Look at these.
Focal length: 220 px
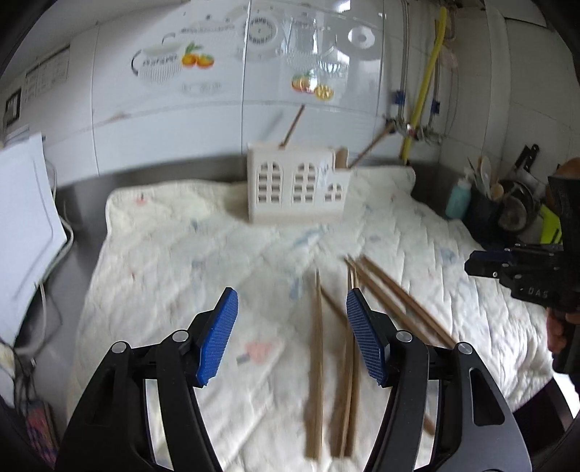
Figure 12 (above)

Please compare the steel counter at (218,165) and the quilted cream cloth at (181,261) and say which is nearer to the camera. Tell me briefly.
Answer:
Should be the quilted cream cloth.
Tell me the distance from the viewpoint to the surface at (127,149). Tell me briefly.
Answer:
It's 33.9 centimetres away.
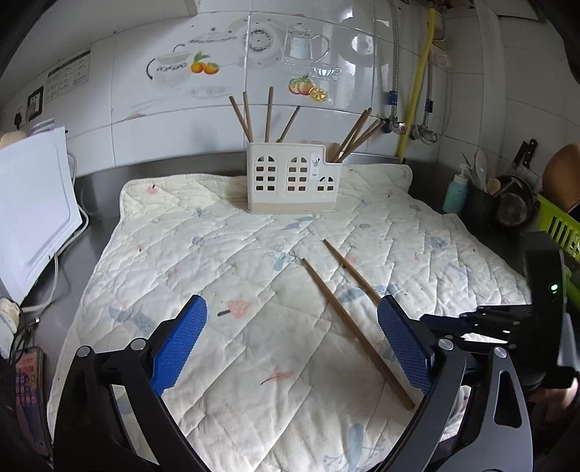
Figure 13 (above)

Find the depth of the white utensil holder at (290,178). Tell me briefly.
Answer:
Around 42.5 centimetres.
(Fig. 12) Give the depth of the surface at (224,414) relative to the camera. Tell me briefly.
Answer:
13.9 centimetres, roughly.
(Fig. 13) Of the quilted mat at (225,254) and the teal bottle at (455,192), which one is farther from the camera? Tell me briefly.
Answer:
The more distant is the teal bottle.
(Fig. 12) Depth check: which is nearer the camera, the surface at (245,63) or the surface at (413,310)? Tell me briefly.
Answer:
Looks like the surface at (413,310).
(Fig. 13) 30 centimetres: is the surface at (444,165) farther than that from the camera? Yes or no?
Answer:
yes
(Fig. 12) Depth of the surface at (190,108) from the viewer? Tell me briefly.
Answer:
The depth is 35.0 centimetres.
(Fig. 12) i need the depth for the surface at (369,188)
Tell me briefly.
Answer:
Roughly 54.8 centimetres.
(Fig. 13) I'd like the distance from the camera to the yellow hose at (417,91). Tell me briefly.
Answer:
About 45.9 centimetres from the camera.
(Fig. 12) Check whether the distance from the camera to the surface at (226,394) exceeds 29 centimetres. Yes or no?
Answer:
no
